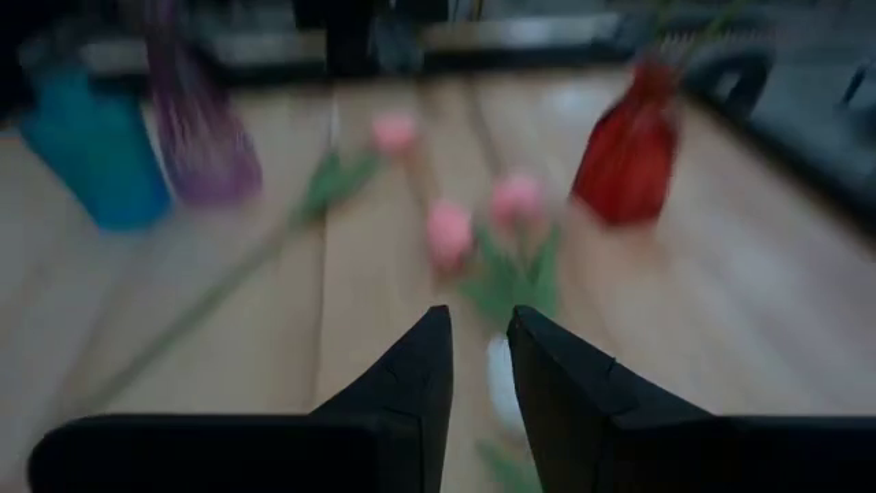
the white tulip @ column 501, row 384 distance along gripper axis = 99 millimetres
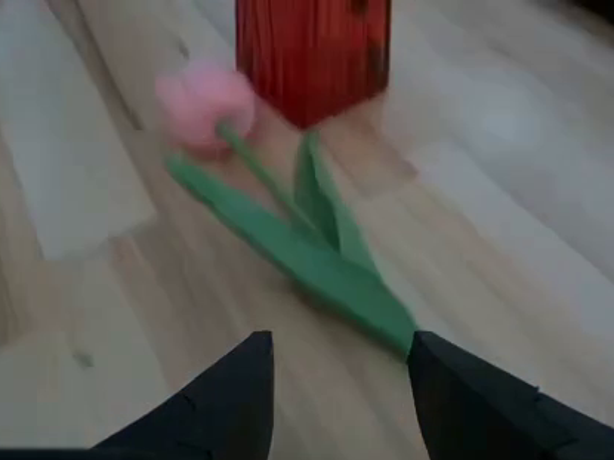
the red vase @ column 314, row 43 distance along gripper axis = 100 millimetres
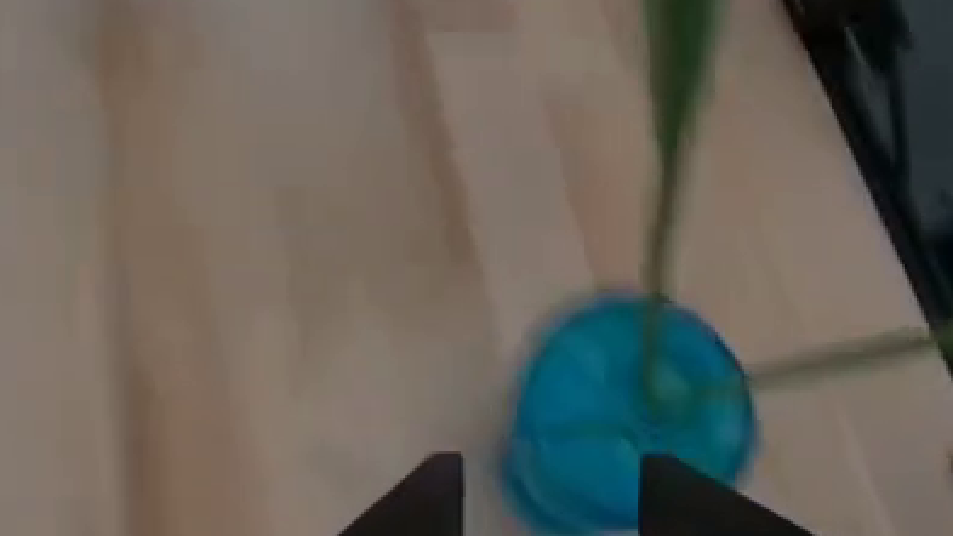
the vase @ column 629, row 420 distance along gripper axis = 94 millimetres
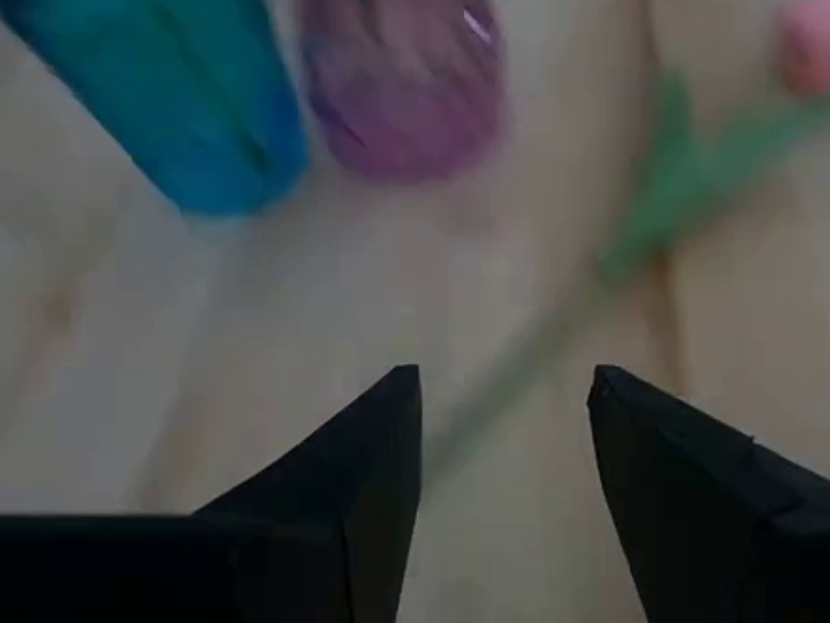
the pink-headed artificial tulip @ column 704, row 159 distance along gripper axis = 92 millimetres
